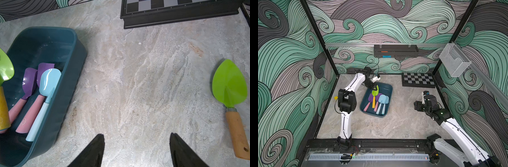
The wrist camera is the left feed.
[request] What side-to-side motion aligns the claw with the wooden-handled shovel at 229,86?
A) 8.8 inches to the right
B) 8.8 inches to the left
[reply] A
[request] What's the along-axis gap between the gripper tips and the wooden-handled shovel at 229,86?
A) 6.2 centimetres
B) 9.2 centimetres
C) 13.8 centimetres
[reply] C
